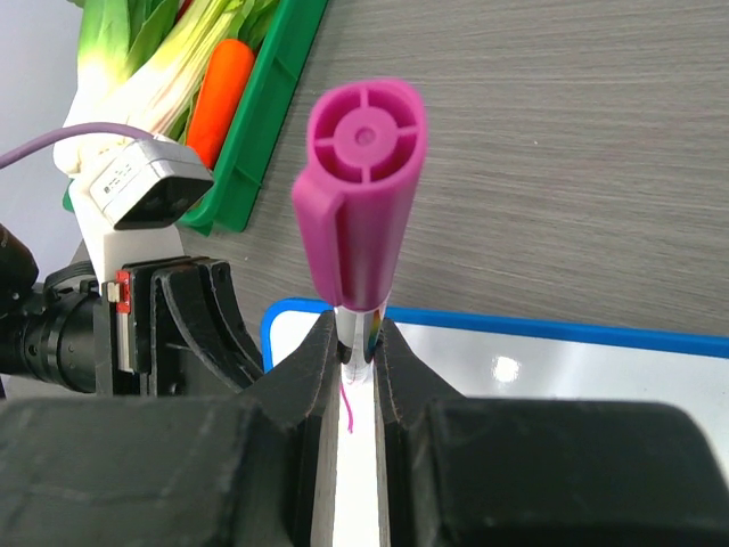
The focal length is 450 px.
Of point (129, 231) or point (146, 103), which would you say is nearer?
point (129, 231)

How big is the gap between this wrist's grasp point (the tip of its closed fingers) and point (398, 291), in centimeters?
19.7

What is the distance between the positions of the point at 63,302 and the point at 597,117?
1.195 feet

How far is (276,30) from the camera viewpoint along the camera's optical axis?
42.4 centimetres

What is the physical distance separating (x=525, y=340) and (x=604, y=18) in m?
0.309

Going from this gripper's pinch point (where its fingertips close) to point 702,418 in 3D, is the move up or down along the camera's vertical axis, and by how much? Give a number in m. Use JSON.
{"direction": "down", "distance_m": 0.027}

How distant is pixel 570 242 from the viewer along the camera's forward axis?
298 mm

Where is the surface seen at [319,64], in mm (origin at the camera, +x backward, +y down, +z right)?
(-473, -222, -50)

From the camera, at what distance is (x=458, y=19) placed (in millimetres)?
406

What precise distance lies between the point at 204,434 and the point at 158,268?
0.207 metres

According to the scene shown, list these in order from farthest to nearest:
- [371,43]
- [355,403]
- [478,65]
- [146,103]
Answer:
1. [371,43]
2. [146,103]
3. [478,65]
4. [355,403]

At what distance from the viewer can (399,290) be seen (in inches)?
13.56

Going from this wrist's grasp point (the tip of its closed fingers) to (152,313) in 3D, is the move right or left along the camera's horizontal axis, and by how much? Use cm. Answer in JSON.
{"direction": "left", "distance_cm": 10.0}

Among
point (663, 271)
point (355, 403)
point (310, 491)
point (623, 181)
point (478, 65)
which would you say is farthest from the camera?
point (478, 65)

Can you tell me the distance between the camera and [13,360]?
0.238 meters

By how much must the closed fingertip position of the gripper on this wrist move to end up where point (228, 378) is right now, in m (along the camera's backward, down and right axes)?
(-0.069, 0.034, -0.065)

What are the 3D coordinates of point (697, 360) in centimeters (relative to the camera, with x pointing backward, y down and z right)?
(-13.6, 2.7, 10.2)

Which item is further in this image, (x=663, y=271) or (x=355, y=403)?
(x=663, y=271)

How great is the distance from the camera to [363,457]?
209 millimetres

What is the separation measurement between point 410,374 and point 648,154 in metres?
0.285

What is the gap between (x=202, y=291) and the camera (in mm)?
233

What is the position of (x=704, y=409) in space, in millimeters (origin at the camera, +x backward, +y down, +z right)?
(-137, 42, 105)

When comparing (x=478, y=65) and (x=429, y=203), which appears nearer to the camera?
(x=429, y=203)

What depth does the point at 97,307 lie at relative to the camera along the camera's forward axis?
0.211 meters

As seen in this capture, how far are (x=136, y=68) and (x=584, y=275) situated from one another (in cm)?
43.7

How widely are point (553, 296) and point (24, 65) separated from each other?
64.9 cm

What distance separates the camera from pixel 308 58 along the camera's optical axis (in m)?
0.485
